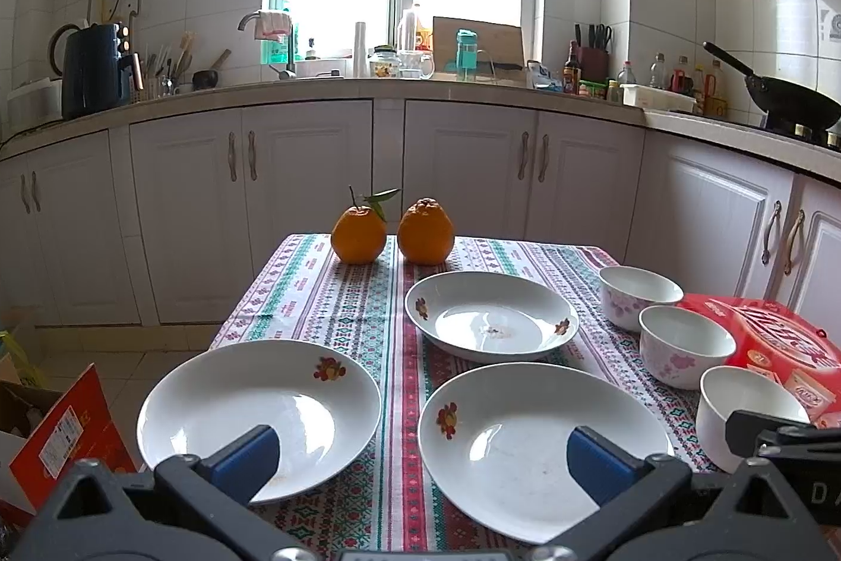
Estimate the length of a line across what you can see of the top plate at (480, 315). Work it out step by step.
True span ~ 17.4 cm
Edge pixels: (410, 317), (578, 317)
Span in pixels = 578 - 410 = 168 px
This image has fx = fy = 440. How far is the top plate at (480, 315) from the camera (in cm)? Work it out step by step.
Depth = focal length * true span / span in pixels = 440 * 17.4 / 168 = 45.6 cm
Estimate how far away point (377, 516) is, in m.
0.26
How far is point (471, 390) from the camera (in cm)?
33.9
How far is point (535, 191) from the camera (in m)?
1.25
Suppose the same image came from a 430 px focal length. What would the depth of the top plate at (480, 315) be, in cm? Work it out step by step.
Depth = focal length * true span / span in pixels = 430 * 17.4 / 168 = 44.5 cm
